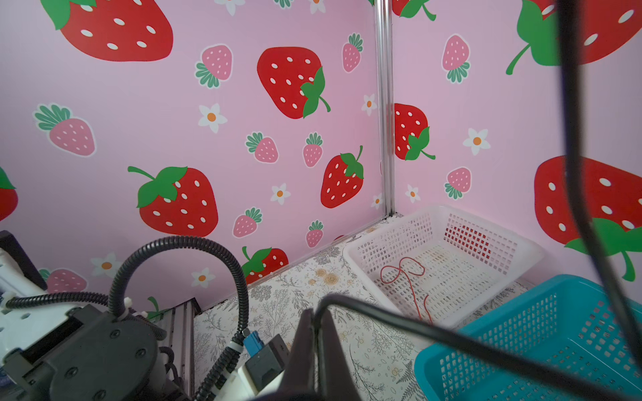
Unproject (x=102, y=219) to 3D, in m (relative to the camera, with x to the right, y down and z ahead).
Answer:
(-0.478, 0.052, 0.500)

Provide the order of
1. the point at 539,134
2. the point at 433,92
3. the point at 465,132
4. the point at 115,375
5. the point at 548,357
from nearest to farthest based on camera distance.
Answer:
the point at 115,375 → the point at 548,357 → the point at 539,134 → the point at 465,132 → the point at 433,92

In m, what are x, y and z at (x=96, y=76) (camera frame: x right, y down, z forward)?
(-0.424, -0.214, 0.431)

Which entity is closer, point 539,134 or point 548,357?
point 548,357

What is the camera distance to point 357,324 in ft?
1.623

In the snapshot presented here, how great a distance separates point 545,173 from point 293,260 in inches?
26.55

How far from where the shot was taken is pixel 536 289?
14.97 inches

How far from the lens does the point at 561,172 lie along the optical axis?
430 millimetres

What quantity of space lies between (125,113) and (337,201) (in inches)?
23.35

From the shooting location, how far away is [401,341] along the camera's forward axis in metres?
0.450

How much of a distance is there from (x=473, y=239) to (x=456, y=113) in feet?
1.004

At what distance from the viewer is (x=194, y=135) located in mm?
532

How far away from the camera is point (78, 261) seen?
50.2 centimetres

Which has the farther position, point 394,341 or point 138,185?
point 138,185

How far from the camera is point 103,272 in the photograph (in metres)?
0.529

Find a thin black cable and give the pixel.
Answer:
(452, 335)

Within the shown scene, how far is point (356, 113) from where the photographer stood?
0.712 m

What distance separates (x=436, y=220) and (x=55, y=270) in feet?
3.081
